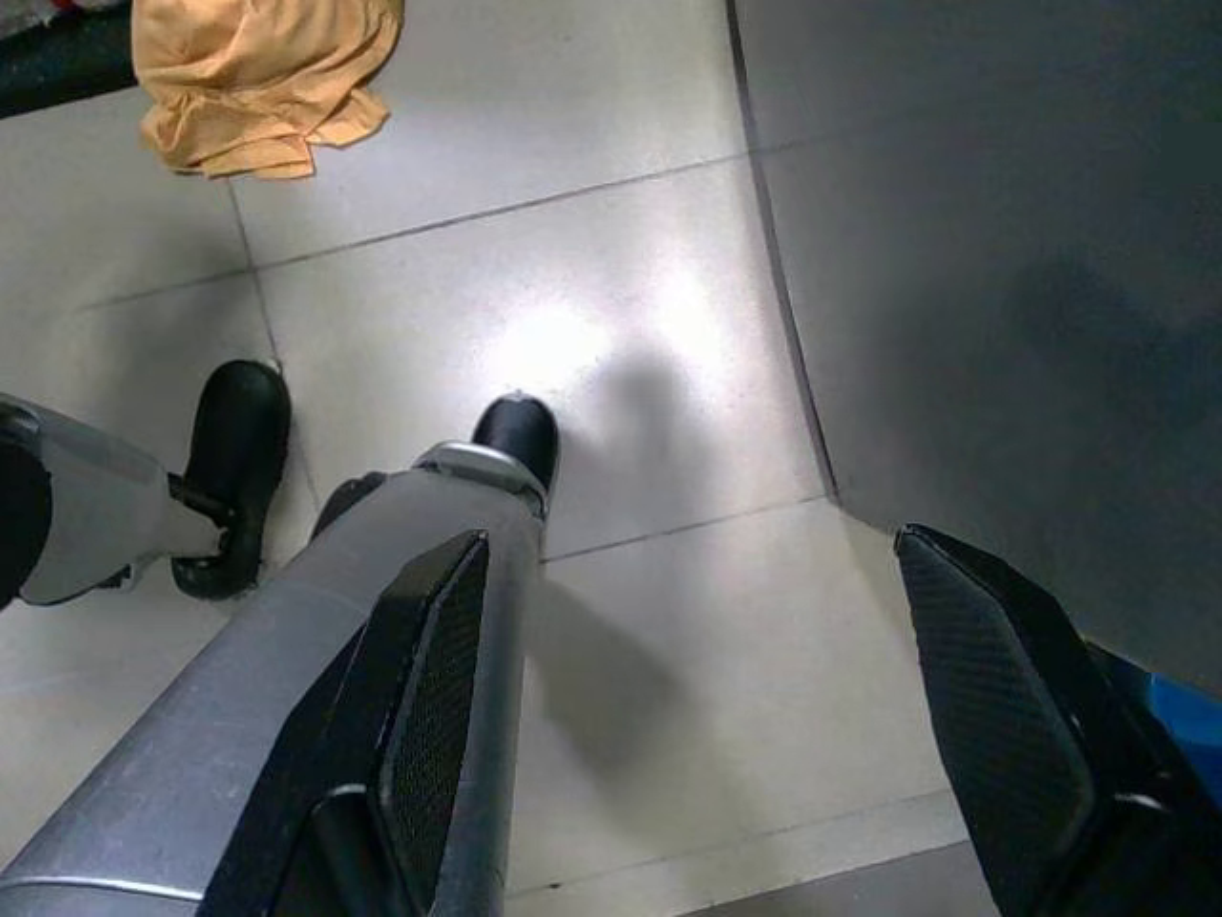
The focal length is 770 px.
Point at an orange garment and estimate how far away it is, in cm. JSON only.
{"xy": [252, 81], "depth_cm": 56.5}
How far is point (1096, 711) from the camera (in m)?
0.072
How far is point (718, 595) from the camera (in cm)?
64.9
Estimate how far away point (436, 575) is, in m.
0.096
